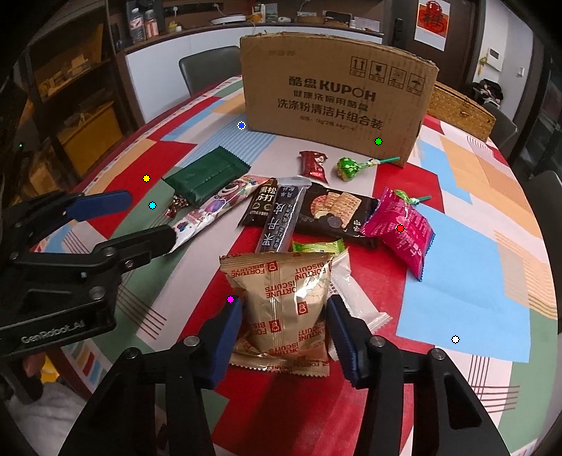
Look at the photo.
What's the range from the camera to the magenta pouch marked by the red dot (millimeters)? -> That's 154 mm.
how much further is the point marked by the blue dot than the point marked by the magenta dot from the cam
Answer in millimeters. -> My estimate is 201 mm.
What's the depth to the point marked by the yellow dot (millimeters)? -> I'd say 245 mm.
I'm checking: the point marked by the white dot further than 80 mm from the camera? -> yes
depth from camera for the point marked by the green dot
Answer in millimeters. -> The camera is 230 mm from the point marked by the green dot.
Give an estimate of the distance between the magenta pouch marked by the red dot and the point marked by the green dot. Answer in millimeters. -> Around 140 mm, point to point.
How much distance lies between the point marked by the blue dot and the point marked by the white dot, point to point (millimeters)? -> It comes to 392 mm.
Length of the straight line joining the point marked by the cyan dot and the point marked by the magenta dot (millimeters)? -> Around 178 mm, point to point.
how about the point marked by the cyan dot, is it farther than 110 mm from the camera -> yes
